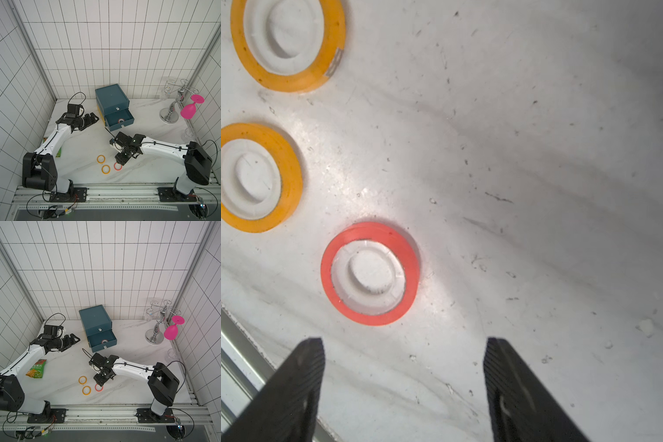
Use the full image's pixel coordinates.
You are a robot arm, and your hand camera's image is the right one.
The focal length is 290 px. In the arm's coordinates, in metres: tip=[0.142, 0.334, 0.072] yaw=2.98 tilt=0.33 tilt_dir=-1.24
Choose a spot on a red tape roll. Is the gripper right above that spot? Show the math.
Red tape roll: pixel (370, 274)
Where the gripper would land: (425, 271)
Error right in the image ~ -0.030 m
Error up in the image ~ -0.005 m
Image right, in the arm's axes = (cos(yaw), sin(yaw)) = (cos(2.98), sin(2.98)) = (-0.987, 0.161)
Image up, in the arm's axes = (-sin(yaw), cos(yaw)) = (-0.161, -0.987)
Move = error right * image right + error up * image up = -0.030 * (-0.987, 0.161) + (-0.005) * (-0.161, -0.987) = (0.030, 0.000) m
New position = tip + move = (0.142, 0.334) + (0.030, 0.000) = (0.172, 0.334) m
Distance to move = sqrt(0.030**2 + 0.000**2) = 0.030 m
Lined up (within 0.02 m)? 0.030 >= 0.02, so no
